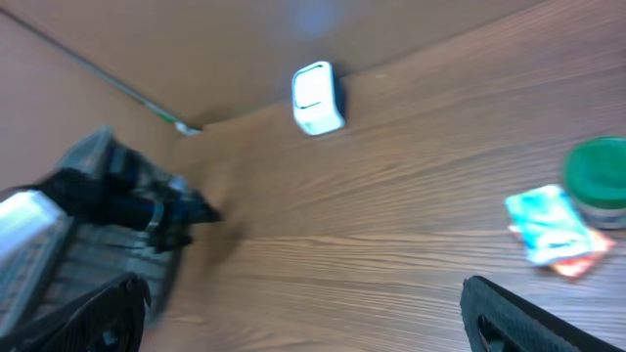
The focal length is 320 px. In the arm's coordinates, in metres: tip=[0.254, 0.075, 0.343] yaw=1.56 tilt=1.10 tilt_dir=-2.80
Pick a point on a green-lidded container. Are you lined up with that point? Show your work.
Green-lidded container: at (594, 167)
Spot straight below the gripper: (493, 351)
Error right in the image ≈ 0.137 m
Error up in the image ≈ 0.145 m
Image right, in the arm's axes = (cos(yaw), sin(yaw)) = (cos(1.56), sin(1.56)) = (0.011, 1.000)
Image up, in the arm's axes = (-sin(yaw), cos(yaw)) = (-1.000, 0.011)
Move = error right * image right + error up * image up = 0.137 * (0.011, 1.000) + 0.145 * (-1.000, 0.011) = (-0.143, 0.139) m
Target = tip + move = (0.254, 0.075) + (-0.143, 0.139) = (0.111, 0.214) m
Length of the move = sqrt((-0.143)^2 + 0.139^2) = 0.199 m
Lined up (within 0.02 m)? 0.199 >= 0.02, so no
